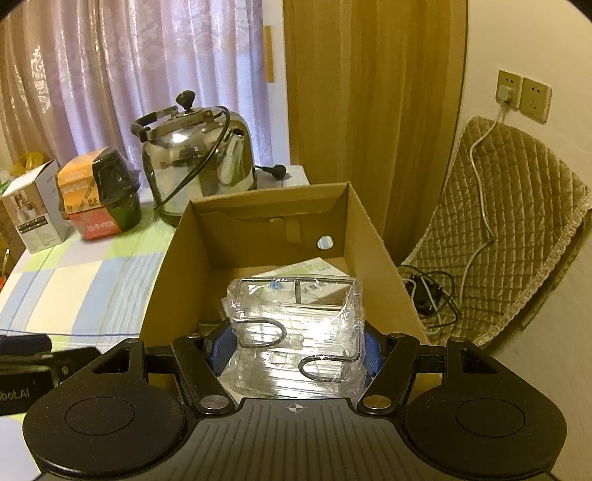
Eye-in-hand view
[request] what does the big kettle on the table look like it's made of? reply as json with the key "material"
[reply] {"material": "metal"}
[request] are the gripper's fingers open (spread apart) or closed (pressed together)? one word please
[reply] open
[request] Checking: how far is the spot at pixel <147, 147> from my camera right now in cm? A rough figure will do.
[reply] Its depth is about 43 centimeters.
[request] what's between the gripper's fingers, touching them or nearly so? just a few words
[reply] a clear plastic package
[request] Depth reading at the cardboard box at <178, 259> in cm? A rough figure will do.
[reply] I'd say 28 centimeters.
